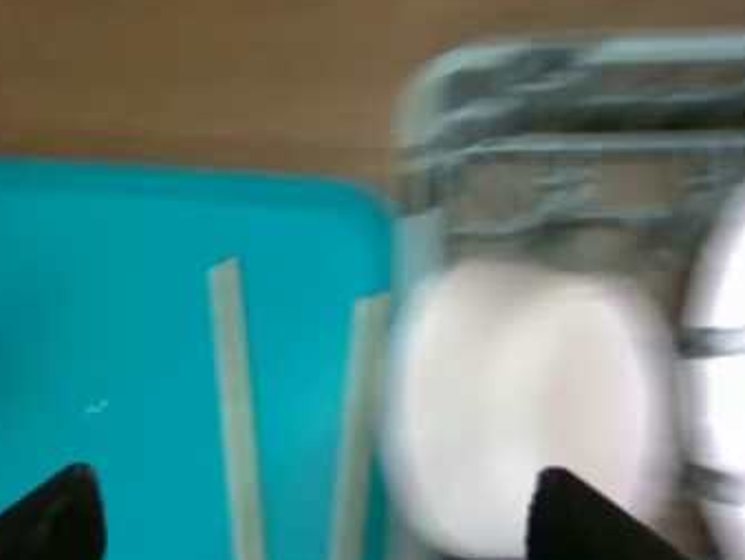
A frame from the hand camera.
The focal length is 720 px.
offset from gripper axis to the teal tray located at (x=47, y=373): left 15 cm, then down 16 cm
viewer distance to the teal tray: 41 cm
